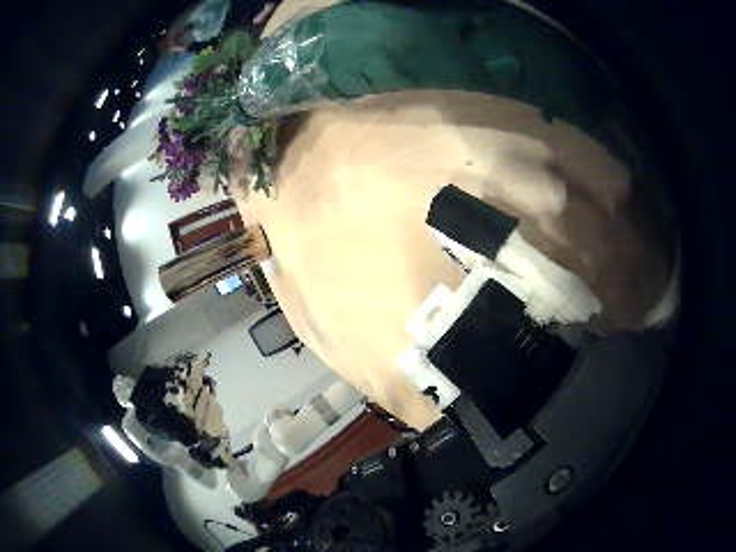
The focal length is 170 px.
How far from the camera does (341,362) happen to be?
1.187ft

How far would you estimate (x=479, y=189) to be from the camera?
0.066 metres

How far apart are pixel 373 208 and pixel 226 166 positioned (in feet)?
0.493

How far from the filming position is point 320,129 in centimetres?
12.0

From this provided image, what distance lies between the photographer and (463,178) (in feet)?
0.226

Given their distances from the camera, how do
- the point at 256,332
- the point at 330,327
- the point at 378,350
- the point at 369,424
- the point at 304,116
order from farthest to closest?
the point at 256,332 → the point at 369,424 → the point at 330,327 → the point at 378,350 → the point at 304,116

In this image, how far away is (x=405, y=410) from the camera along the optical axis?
22.9 centimetres

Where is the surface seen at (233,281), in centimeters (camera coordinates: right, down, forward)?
(-160.8, 12.5, 185.9)

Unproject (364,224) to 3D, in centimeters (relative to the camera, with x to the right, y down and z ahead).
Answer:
(0.2, -3.7, 13.2)

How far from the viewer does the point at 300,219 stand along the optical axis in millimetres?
211

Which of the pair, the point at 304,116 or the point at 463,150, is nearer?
the point at 463,150

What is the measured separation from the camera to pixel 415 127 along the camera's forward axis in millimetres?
73

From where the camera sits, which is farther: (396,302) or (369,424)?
(369,424)

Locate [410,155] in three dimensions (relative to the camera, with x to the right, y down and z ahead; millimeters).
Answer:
(26, -64, 82)

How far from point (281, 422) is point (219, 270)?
0.440m

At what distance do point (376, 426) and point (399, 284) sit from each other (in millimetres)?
1937

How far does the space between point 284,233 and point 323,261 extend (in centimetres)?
12.0

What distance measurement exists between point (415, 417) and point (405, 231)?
0.284m

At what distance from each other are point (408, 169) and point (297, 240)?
0.652 ft

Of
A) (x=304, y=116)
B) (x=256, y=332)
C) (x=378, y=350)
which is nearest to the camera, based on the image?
(x=304, y=116)

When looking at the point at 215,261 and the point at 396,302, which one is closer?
the point at 396,302

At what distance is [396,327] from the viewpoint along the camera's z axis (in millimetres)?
156

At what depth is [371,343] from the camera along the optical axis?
209 mm
